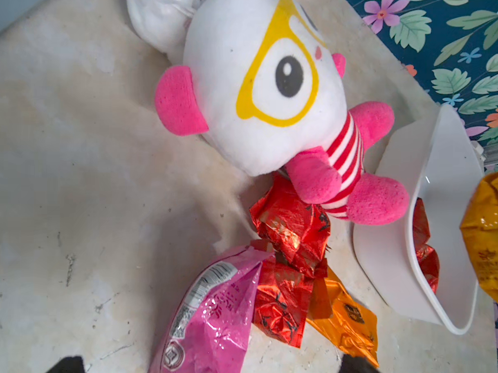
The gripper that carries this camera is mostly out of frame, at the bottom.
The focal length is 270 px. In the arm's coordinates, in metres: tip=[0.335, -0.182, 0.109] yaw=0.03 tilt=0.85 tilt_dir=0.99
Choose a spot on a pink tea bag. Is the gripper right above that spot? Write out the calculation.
Pink tea bag: pixel (202, 308)
Spot straight below the gripper: (135, 326)
Error right in the picture ≈ 0.027 m
Error up in the picture ≈ 0.012 m
Picture right, in the arm's axes = (cos(yaw), sin(yaw)) = (cos(0.03), sin(0.03)) = (1.000, 0.030)
Picture up, in the arm's axes = (-sin(yaw), cos(yaw)) = (-0.030, 1.000)
Move = error right · picture right + error up · picture up = 0.027 · (1.000, 0.030) + 0.012 · (-0.030, 1.000) = (0.027, 0.013) m
Goal = tip + move = (0.335, -0.182) + (0.027, 0.013) = (0.362, -0.169) m
Distance to move = √(0.027² + 0.013²) = 0.030 m
Lined up (within 0.02 m)? 0.030 ≥ 0.02, so no
